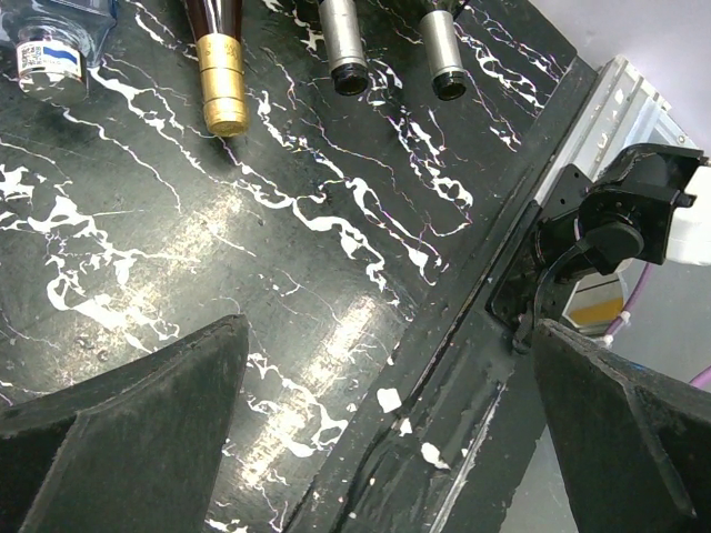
1. To approach the blue-lettered bottle at pixel (56, 30) from the side away from the wine bottle at pixel (229, 82), do I come in from the right or left, in the camera view?
Left.
2. If someone looked at this image through the back of the sheet, on which side of the blue-lettered bottle at pixel (56, 30) would they see the wine bottle at pixel (229, 82), left or right?
Left.
3. Suppose a robot must pull the gold cap at pixel (219, 47), not push it, so it lines up with the image centre. Which side of the gold cap at pixel (219, 47) should the gripper hold, left or right?
Right.
